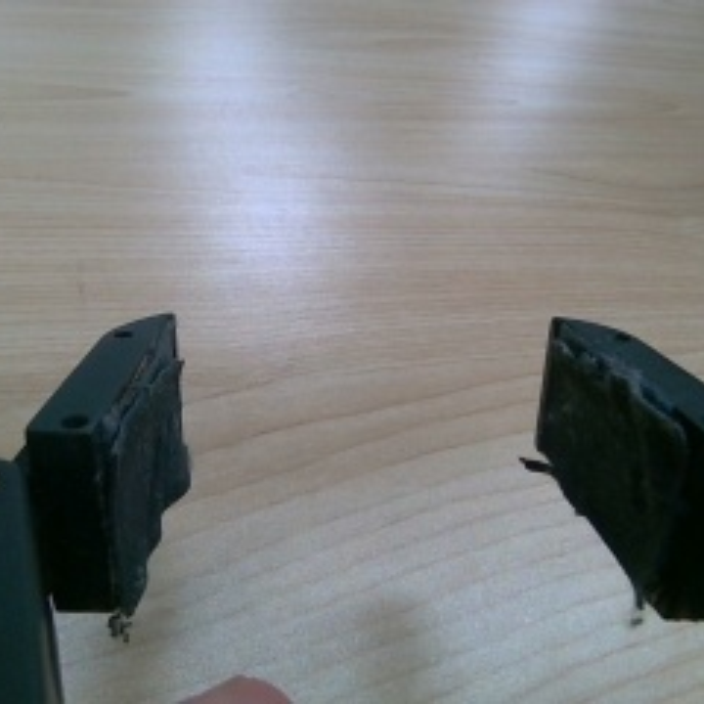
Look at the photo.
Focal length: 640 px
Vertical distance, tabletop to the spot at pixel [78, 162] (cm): 0.0
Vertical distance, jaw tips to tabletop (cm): 3.7
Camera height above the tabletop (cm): 11.7
